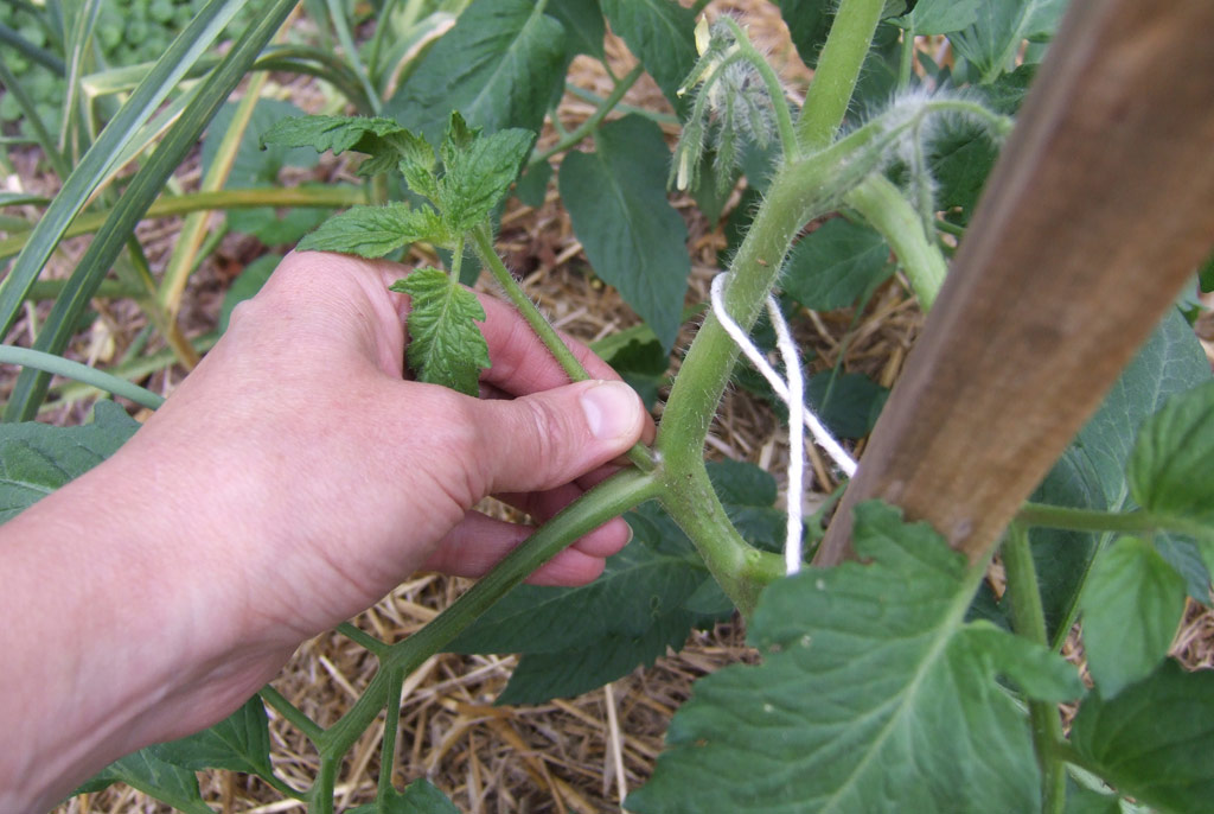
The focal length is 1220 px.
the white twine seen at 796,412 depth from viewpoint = 27 cm
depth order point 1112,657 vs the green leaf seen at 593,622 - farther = the green leaf seen at 593,622
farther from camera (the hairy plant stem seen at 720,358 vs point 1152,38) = the hairy plant stem seen at 720,358
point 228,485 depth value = 26 cm
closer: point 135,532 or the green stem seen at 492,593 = point 135,532
